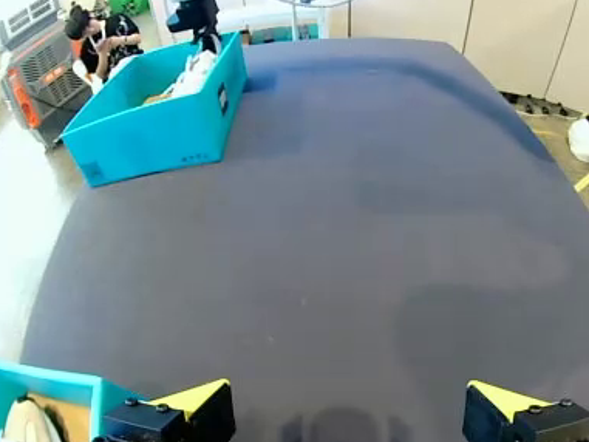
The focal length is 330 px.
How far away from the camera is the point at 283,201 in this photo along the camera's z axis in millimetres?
478

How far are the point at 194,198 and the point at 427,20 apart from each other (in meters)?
2.124

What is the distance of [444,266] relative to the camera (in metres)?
0.372

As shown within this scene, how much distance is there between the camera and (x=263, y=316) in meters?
0.363

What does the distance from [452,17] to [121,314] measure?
2.388 m

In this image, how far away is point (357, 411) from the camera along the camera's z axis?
0.277m

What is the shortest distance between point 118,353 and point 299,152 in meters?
0.418

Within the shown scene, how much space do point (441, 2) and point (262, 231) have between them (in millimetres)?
2161

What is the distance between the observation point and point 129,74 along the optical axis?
2.326 feet

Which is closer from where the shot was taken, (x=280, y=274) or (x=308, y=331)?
(x=308, y=331)

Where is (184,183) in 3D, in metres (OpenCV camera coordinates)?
(-0.191, -0.068, 0.543)

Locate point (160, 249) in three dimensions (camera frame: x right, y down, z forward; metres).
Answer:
(-0.199, 0.036, 0.451)

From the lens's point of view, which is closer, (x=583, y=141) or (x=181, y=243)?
(x=181, y=243)

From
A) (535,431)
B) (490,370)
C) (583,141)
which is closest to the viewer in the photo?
(535,431)

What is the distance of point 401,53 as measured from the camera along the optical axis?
86.0 centimetres

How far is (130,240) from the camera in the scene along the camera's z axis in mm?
474

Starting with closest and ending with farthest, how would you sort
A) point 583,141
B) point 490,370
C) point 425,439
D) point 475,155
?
point 425,439 < point 490,370 < point 475,155 < point 583,141

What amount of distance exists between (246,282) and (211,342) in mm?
87

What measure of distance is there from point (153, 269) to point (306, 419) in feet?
0.939

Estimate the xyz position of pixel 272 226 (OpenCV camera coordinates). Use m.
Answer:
(-0.030, 0.007, 0.450)

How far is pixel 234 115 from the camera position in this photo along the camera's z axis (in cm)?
66.1

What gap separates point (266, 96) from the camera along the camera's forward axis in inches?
28.16
